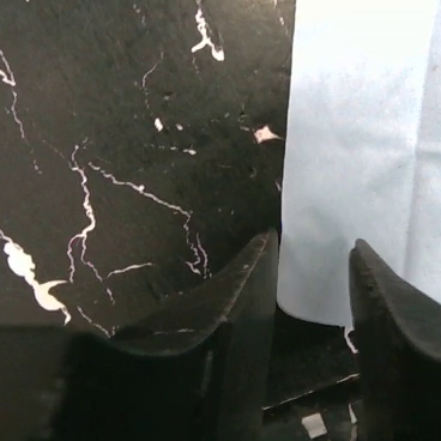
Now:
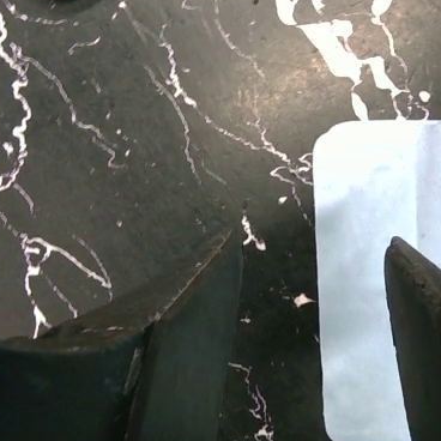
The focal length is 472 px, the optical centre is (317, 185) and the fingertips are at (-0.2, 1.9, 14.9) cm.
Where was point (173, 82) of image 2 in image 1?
out of view
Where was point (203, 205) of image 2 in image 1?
out of view
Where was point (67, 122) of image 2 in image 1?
out of view
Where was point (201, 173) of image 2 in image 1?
out of view
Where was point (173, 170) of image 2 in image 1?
out of view
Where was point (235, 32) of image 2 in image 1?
out of view
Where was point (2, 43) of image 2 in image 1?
out of view
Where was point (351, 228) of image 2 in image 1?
[341, 45]
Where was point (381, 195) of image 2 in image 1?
[388, 5]
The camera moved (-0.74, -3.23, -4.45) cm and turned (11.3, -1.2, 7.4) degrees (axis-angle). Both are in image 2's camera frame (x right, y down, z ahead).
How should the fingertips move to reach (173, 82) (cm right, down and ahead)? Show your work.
Match in image 1: out of view, so can't triangulate
Depth ≈ 19.0 cm
Right of the camera = (x - centre x) · depth / focal length = (173 - 317) · 19.0 / 472 = -5.8 cm
Down from the camera = (y - centre y) · depth / focal length = (82 - 185) · 19.0 / 472 = -4.1 cm
From the fingertips = (right, down, depth) - fingertips = (-5.8, -4.1, 19.0) - (-0.2, 1.9, 14.9) = (-5.6, -6.0, 4.1) cm
If I closed now, would that point be between the fingertips? no
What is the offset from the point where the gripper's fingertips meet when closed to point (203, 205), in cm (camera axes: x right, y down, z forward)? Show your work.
Match in image 1: out of view, so can't triangulate
Depth ≈ 19.3 cm
Right of the camera = (x - centre x) · depth / focal length = (203 - 317) · 19.3 / 472 = -4.7 cm
Down from the camera = (y - centre y) · depth / focal length = (205 - 185) · 19.3 / 472 = 0.8 cm
From the fingertips = (right, down, depth) - fingertips = (-4.7, 0.8, 19.3) - (-0.2, 1.9, 14.9) = (-4.5, -1.1, 4.4) cm
If I closed now, would that point be between the fingertips? no
